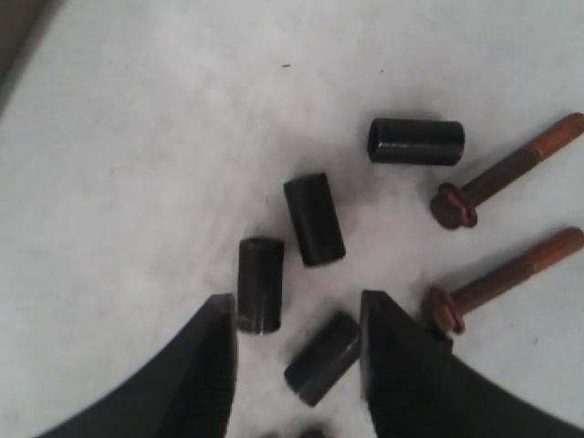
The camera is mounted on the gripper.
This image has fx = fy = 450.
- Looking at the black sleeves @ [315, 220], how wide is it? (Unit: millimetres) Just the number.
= 17
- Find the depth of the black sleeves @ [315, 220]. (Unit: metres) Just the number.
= 0.173
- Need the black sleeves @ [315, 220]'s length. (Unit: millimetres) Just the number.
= 35
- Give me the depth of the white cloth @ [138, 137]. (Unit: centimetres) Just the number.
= 17.9
